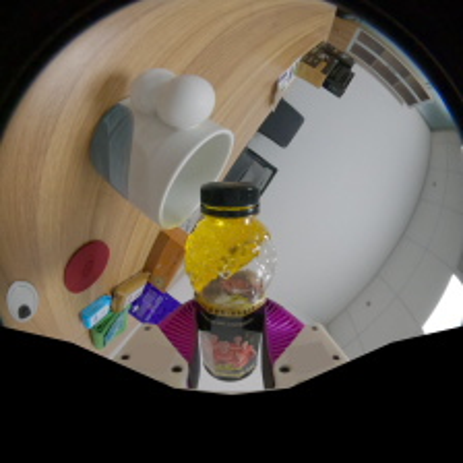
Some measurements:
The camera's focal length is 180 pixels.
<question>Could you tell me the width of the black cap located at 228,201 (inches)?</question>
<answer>Roughly 0.7 inches.</answer>
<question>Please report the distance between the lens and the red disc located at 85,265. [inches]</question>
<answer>Roughly 6.7 inches.</answer>
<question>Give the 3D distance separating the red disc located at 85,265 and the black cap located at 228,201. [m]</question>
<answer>Roughly 0.210 meters.</answer>
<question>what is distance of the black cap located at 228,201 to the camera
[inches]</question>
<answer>Roughly 3.7 inches.</answer>
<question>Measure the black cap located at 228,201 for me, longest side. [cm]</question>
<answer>Roughly 3.2 centimeters.</answer>
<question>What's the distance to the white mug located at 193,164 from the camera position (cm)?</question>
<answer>Roughly 16.4 centimeters.</answer>
